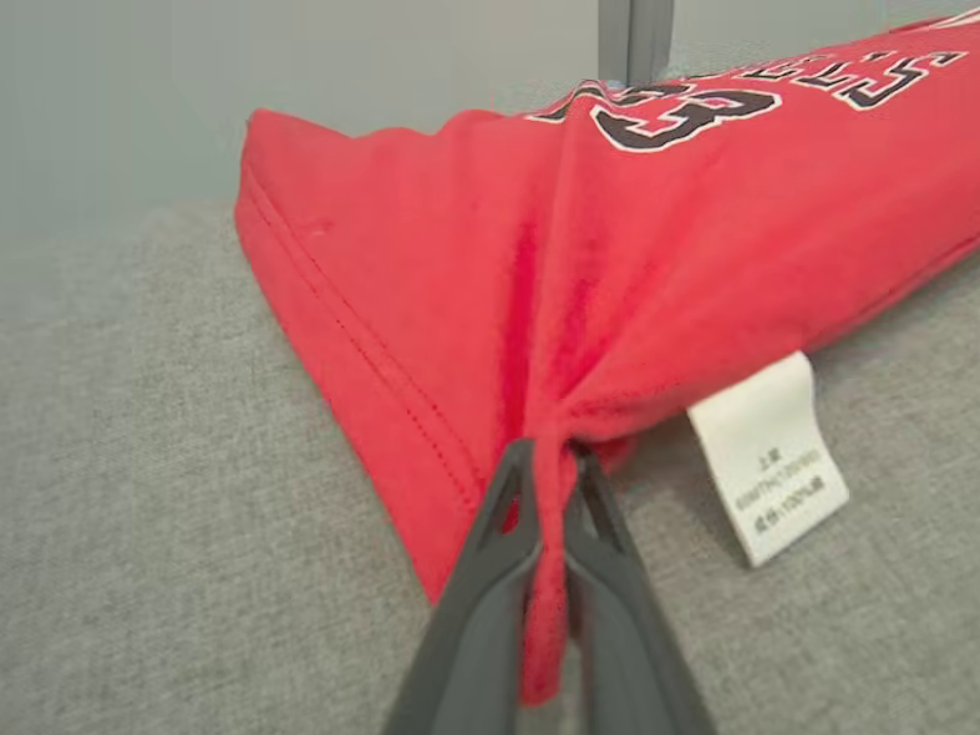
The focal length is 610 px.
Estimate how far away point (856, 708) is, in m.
0.09
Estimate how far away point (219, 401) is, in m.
0.14
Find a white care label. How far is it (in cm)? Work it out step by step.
Location: (770, 457)
Opposite edges: (746, 381), (803, 534)
Apparent span = √((803 - 746)² + (534 - 381)²) = 163 px
Physical span ≈ 2.9 cm
Distance from the camera = focal length · physical span / apparent span = 610 · 2.9 / 163 = 10.9 cm
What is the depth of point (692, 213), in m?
0.16
